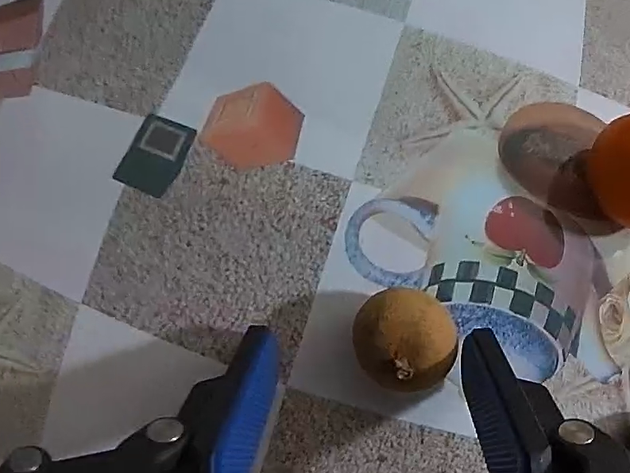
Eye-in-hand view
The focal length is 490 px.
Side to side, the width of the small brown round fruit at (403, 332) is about 2.5 centimeters.
